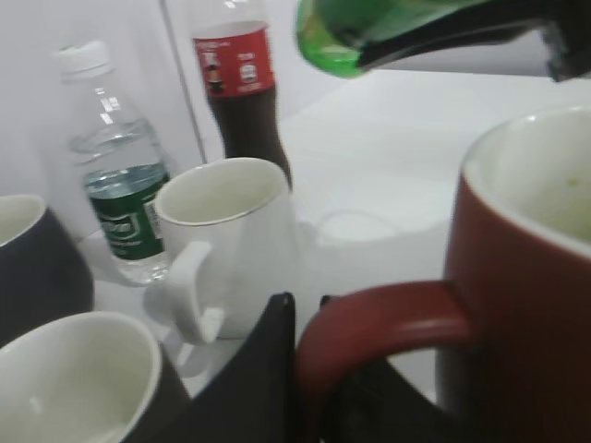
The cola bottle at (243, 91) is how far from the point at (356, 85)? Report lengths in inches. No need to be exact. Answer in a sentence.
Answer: The vector from the point at (356, 85) to the cola bottle at (243, 91) has a length of 15 inches.
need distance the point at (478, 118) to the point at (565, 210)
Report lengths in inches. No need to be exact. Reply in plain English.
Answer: Straight-line distance, the point at (478, 118) to the point at (565, 210): 18 inches.
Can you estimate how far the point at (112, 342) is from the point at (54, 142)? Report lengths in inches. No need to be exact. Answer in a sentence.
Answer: The 3D distance between the point at (54, 142) and the point at (112, 342) comes to 10 inches.
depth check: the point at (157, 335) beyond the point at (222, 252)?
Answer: yep
